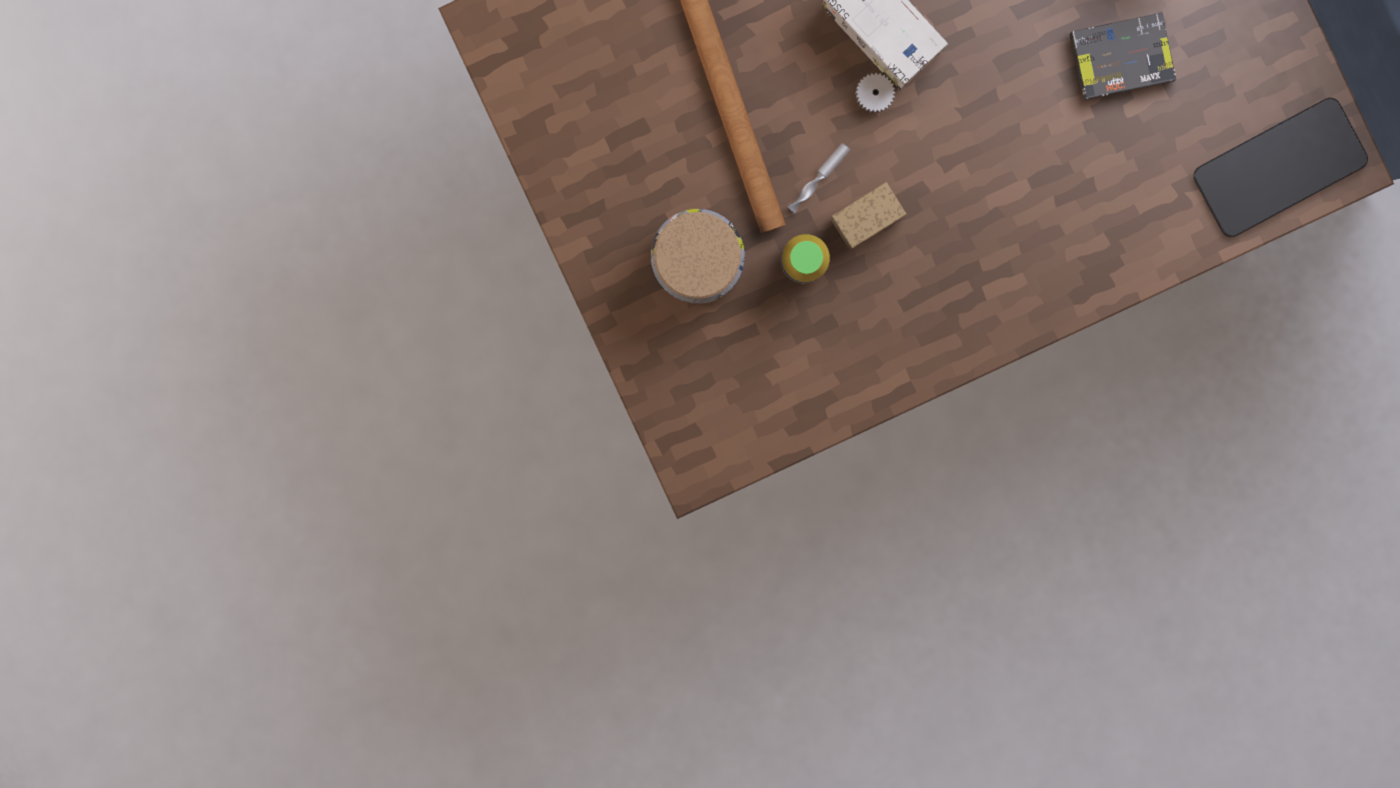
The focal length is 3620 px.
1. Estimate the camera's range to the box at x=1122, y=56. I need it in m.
3.44 meters
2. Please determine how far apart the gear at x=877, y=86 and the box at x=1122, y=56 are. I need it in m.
0.23 meters
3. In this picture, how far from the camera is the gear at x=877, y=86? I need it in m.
3.45 meters
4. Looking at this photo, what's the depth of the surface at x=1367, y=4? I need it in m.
3.57 meters
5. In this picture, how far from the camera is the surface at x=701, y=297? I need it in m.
3.36 meters
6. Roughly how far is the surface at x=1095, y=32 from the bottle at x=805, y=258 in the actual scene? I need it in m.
0.36 meters
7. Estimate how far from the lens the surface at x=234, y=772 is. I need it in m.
4.11 meters
